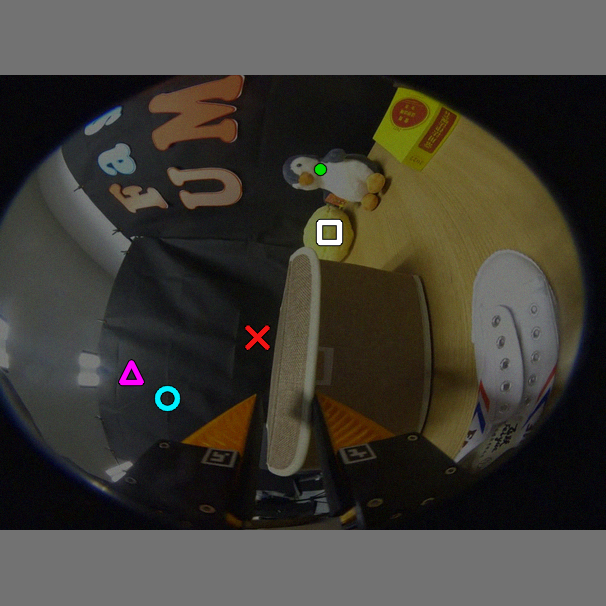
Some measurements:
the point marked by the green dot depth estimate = 354 mm
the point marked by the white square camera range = 472 mm
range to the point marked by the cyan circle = 853 mm
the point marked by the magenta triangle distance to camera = 841 mm
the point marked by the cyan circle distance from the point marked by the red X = 668 mm
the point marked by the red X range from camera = 1051 mm
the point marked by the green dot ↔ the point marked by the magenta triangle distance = 1396 mm
